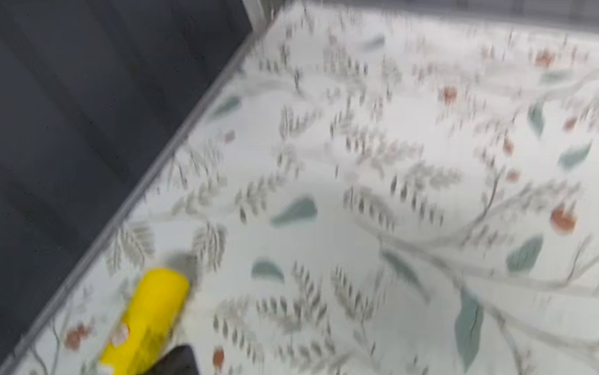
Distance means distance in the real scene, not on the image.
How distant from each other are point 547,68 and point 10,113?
1.227ft

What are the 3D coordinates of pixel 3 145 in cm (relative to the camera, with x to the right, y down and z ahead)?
(-17.2, -2.9, 33.1)

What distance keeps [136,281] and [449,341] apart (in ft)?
0.627

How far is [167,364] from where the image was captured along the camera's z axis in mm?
100

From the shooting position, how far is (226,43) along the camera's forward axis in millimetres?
483

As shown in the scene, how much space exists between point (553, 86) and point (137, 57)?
0.335 metres

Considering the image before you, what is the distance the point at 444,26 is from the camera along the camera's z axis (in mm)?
382

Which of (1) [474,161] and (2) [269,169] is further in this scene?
(2) [269,169]

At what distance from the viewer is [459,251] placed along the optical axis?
0.885 feet

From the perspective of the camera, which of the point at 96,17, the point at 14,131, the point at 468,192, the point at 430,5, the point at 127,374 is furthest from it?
the point at 430,5

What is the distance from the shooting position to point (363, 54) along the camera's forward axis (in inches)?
15.18

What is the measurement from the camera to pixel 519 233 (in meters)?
0.264

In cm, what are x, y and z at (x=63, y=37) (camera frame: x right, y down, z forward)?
(-15.1, -9.7, 34.1)

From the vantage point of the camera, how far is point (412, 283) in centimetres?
26.8

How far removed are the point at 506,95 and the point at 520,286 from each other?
14.6 centimetres

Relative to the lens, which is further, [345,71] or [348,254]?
[345,71]

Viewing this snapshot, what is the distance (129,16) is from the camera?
0.379 meters
